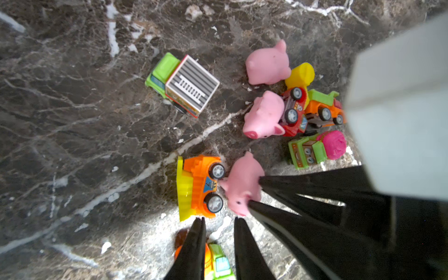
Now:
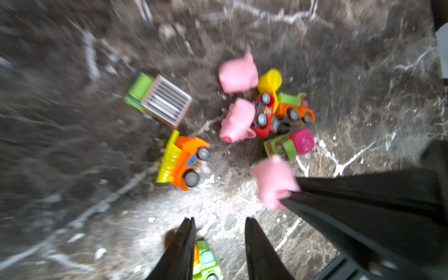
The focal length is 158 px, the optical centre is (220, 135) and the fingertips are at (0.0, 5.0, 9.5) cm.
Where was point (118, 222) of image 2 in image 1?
[127, 215]
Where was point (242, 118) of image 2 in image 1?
[271, 112]
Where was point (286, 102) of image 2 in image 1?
[318, 100]
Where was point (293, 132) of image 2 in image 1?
[323, 133]
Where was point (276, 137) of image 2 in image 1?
[302, 138]
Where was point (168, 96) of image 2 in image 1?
[195, 78]
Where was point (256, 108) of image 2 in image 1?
[285, 103]
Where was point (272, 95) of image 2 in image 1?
[304, 90]
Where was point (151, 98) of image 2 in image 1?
[176, 79]
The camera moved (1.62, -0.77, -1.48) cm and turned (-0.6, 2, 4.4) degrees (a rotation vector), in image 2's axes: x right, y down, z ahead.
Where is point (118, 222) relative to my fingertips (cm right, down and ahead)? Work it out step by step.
Match in image 1: (127, 215)
Lens distortion: small, but non-square pixels can throw off triangulation
Estimated depth ≈ 14.1 cm
Right of the camera ≈ -9.1 cm
Down from the camera ≈ 7.3 cm
From the fingertips = (right, down, depth) - fingertips = (-9.1, 7.3, 14.1) - (0.0, 5.0, 9.5) = (-9.1, 2.3, 4.6) cm
Between the fingers? no
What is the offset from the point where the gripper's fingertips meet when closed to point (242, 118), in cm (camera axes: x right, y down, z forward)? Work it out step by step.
Match in image 1: (271, 112)
Lens distortion: small
Without the rotation = (271, 112) rotated by (0.6, -2, -4.4) degrees = (263, 107)
Parallax in x = 263 - 242 = 21 px
Pixels from centre = 263 - 220 = 43 px
Depth = (focal length · move right - pixels from centre · move ahead) / parallax = (158 · 1.62 - 43 · (-1.48)) / 21 = (255.96 - (-63.64)) / 21 = 319.6 / 21 = 15.2 cm
Right of the camera = (x - centre x) · depth / focal length = (242 - 220) · 15.2 / 158 = 2.1 cm
Down from the camera = (y - centre y) · depth / focal length = (118 - 135) · 15.2 / 158 = -1.6 cm
From the fingertips = (right, down, depth) - fingertips = (2.1, -1.6, 15.2) - (0.0, 5.0, 9.5) = (2.1, -6.6, 5.7) cm
Between the fingers? no
